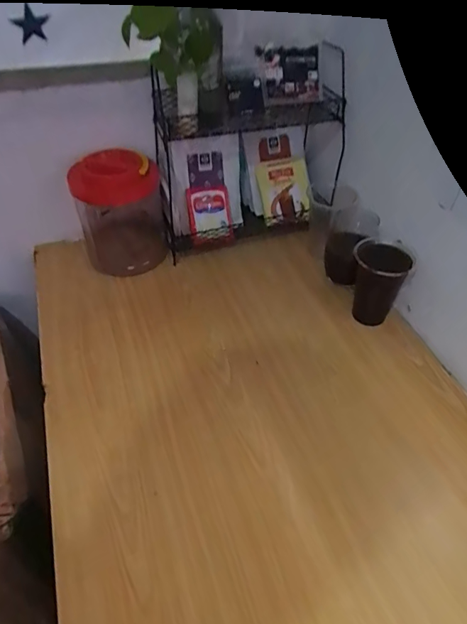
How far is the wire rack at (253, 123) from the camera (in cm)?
79.3
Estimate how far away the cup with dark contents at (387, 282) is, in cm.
69.4
